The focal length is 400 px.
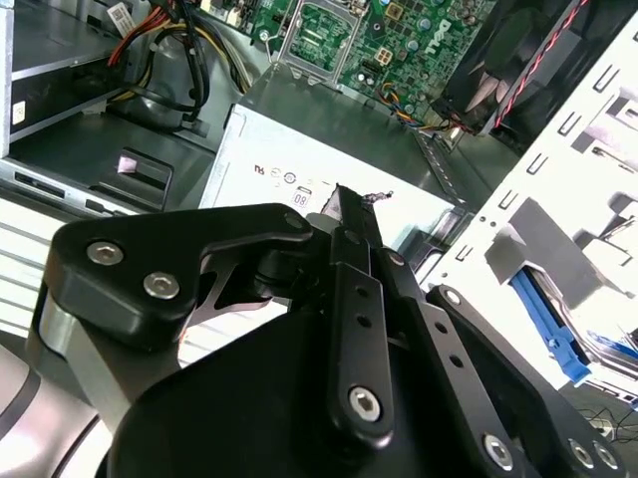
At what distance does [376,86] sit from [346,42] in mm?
43

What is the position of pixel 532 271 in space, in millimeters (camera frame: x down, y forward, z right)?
(33, 377, 207)

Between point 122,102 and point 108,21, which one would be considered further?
point 122,102

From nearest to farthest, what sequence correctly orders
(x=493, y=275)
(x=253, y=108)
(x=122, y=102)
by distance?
(x=253, y=108) → (x=122, y=102) → (x=493, y=275)

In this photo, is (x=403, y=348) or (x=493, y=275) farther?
(x=493, y=275)

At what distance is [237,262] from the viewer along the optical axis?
0.100m

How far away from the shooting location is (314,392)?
0.227ft

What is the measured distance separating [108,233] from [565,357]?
1.088 ft

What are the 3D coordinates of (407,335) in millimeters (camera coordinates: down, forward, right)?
(24, 94, 21)

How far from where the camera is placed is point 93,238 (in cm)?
7.6

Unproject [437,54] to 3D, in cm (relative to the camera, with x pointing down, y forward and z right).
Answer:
(-14.3, 30.6, 9.3)

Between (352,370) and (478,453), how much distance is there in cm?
2.3

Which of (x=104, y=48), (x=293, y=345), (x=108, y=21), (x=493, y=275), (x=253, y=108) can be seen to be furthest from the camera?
(x=493, y=275)

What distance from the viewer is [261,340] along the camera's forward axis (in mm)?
78

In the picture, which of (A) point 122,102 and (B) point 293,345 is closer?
(B) point 293,345

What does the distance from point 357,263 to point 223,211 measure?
38mm

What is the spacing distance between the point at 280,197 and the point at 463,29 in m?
0.202

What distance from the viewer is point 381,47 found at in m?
0.304

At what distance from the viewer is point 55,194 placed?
0.716 feet

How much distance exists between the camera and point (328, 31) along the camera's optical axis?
0.300 metres

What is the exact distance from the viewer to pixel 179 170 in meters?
0.315

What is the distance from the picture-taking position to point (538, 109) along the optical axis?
19.2 centimetres

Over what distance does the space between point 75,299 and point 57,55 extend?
239 millimetres
